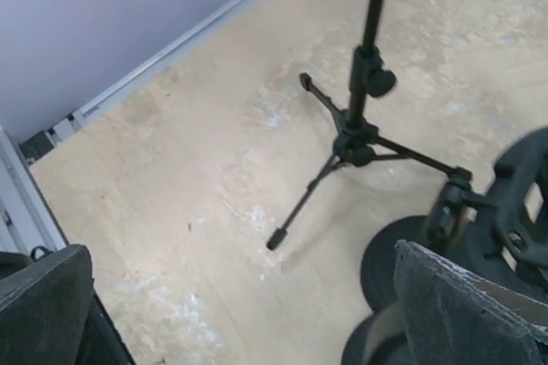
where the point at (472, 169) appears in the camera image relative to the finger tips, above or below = Above.
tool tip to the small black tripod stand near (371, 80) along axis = 223 mm.
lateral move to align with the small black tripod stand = Right 92 mm.
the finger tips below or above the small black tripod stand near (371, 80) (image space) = Below.
